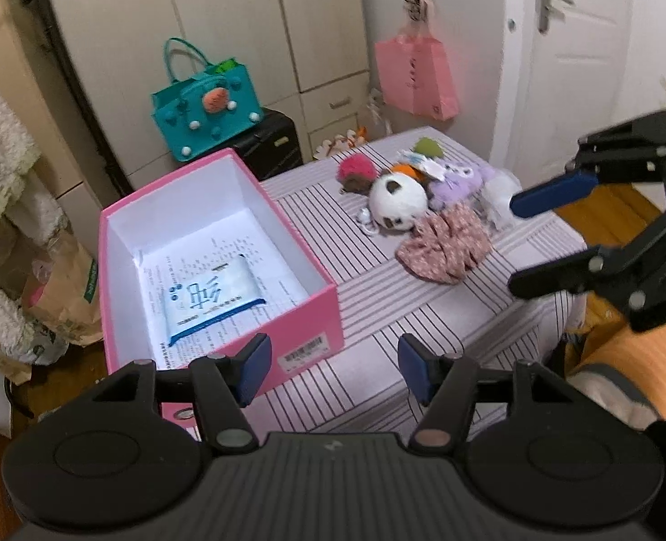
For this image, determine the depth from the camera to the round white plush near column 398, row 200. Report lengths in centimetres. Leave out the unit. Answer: 38.6
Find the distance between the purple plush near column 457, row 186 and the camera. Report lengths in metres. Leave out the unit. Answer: 0.431
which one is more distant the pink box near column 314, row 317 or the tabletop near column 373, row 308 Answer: tabletop
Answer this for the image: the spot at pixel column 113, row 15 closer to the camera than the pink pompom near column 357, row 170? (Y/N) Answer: N.
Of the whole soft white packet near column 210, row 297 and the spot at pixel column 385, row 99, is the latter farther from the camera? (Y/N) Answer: Y.
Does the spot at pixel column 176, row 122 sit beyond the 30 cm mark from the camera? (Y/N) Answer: Y.
